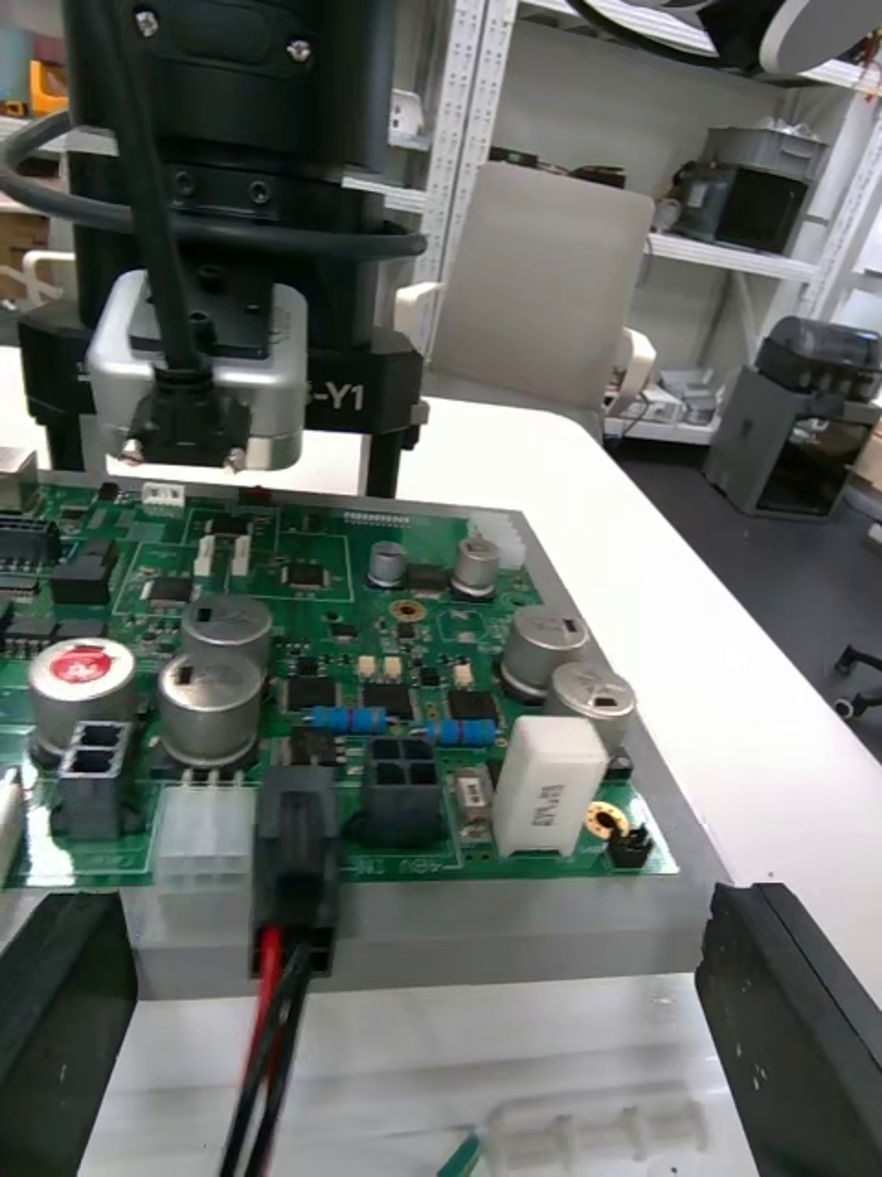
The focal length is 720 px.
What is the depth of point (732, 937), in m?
0.099
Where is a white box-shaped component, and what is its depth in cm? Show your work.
Pixel: (546, 782)
Endpoints: (531, 849), (568, 718)
Apparent size = sqrt((568 - 531)**2 + (849 - 718)**2) = 136 px
Actual size ~ 2.4 cm
Depth = focal length * actual size / apparent size = 720 * 2.4 / 136 = 12.7 cm
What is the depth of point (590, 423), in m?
1.719
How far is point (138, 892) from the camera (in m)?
0.108
